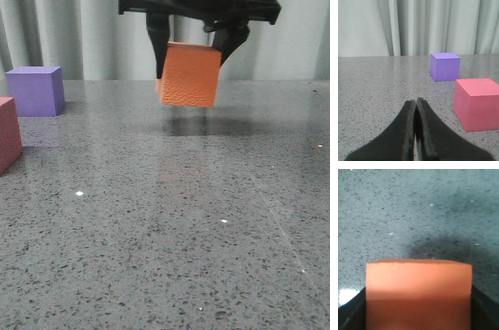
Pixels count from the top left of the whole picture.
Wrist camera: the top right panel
Input: Horizontally speaking, is the pink-red cube at pixel (480, 104) right of the tool tip? Return a boolean.
Output: true
Input: In the photo, does the purple cube at pixel (445, 66) appear to the left of the hand? Return a boolean.
Output: false
Input: After going 0.49m forward, am I still short of the purple cube at pixel (445, 66)? Return a boolean.
Output: false
Input: Would the gripper still be short of the pink-red cube at pixel (480, 104) after advancing 0.05m in the direction it points? Return a boolean.
Output: true
